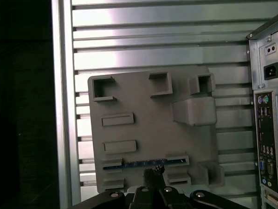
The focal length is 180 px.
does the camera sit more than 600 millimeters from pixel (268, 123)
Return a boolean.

false

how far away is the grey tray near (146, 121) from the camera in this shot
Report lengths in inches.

12.7 inches

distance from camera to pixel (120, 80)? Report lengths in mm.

326 millimeters

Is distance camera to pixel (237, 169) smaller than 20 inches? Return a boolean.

true

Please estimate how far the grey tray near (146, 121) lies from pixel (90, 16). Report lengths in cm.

21.7 centimeters

